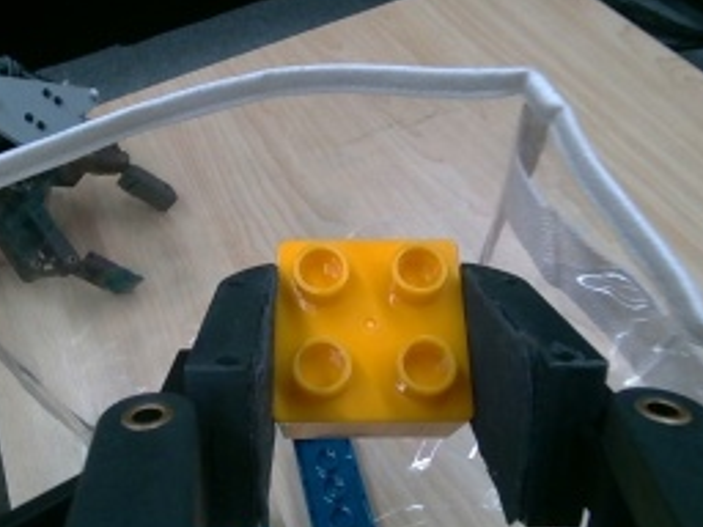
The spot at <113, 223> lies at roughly 43 centimeters from the camera.
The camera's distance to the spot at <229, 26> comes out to 156 centimeters.
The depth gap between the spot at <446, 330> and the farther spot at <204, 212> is 34 centimeters.
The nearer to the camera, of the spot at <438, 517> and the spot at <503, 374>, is the spot at <503, 374>.
